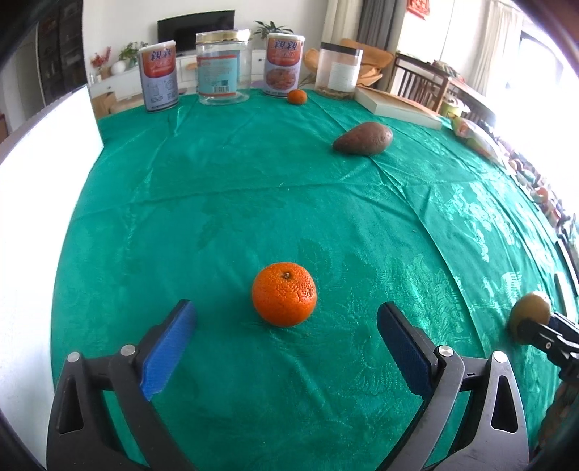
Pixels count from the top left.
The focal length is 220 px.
The depth of the sweet potato seen at 364,138 is 20.8 centimeters.
The depth of the surface at 412,277 is 14.1 centimeters.
The depth of the flat book-like box seen at 396,107 is 33.6 centimeters.
The depth of the printed tin seen at 284,65 is 28.5 centimeters.
The depth of the bench seen at 253,174 is 18.9 centimeters.
The depth of the large orange seen at 284,303 is 9.9 centimeters.
The nearer to the camera, of the small orange seen at 297,96 and the surface at 297,422, is the surface at 297,422.
Looking through the camera, the surface at 299,414 is about 8.5 centimeters away.
